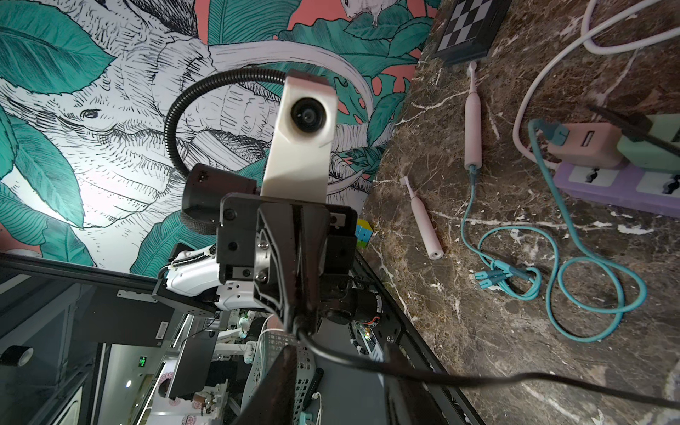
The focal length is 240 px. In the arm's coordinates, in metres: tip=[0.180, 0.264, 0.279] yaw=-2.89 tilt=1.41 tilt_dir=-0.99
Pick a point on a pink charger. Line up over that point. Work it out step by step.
Pink charger: pixel (585, 144)
Where the gripper would land: (647, 406)
Offset right in the image ≈ 0.091 m, ignoring height (the point only appears left of the landing spot because of the viewpoint)
Offset up in the image ≈ 0.154 m
Image right, in the arm's axes = (cos(yaw), sin(yaw)) = (cos(-2.89), sin(-2.89)) = (-0.969, -0.249)
Image up, in the arm's axes = (-sin(yaw), cos(yaw)) = (0.249, -0.969)
Move = offset right · image right + offset up · image up = 0.091 · (-0.969, -0.249) + 0.154 · (0.249, -0.969) = (-0.050, -0.172) m
Goal = tip + move = (0.180, 0.264) + (-0.050, -0.172) = (0.130, 0.092) m
Distance to move = √((-0.050)² + (-0.172)²) = 0.179 m
Lined up before the move (within 0.02 m)? 0.179 ≥ 0.02, so no
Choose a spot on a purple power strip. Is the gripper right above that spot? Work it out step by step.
Purple power strip: pixel (618, 188)
Where the gripper would land: (647, 406)
Offset right in the image ≈ 0.083 m, ignoring height (the point only appears left of the landing spot because of the viewpoint)
Offset up in the image ≈ 0.135 m
Image right, in the arm's axes = (cos(yaw), sin(yaw)) = (cos(-2.89), sin(-2.89)) = (-0.969, -0.249)
Image up, in the arm's axes = (-sin(yaw), cos(yaw)) = (0.249, -0.969)
Move = offset right · image right + offset up · image up = 0.083 · (-0.969, -0.249) + 0.135 · (0.249, -0.969) = (-0.047, -0.151) m
Goal = tip + move = (0.180, 0.264) + (-0.047, -0.151) = (0.133, 0.113) m
Distance to move = √((-0.047)² + (-0.151)²) = 0.158 m
Lined up (within 0.02 m)? 0.158 ≥ 0.02, so no
